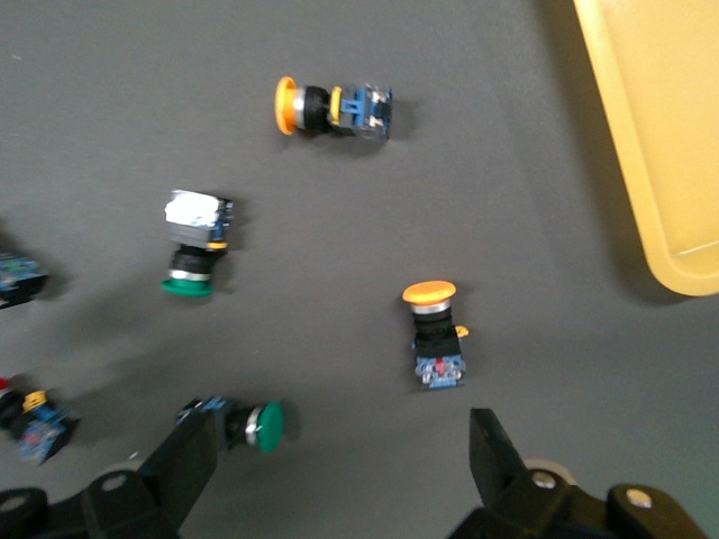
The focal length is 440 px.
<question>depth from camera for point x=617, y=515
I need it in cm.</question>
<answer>9.2</answer>
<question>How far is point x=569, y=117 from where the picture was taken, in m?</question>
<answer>0.310</answer>
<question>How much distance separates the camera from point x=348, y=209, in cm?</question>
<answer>33.6</answer>
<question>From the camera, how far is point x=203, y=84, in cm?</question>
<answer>32.9</answer>
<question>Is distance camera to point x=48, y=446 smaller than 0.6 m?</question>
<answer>yep</answer>
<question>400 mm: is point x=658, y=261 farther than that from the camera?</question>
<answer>nope</answer>
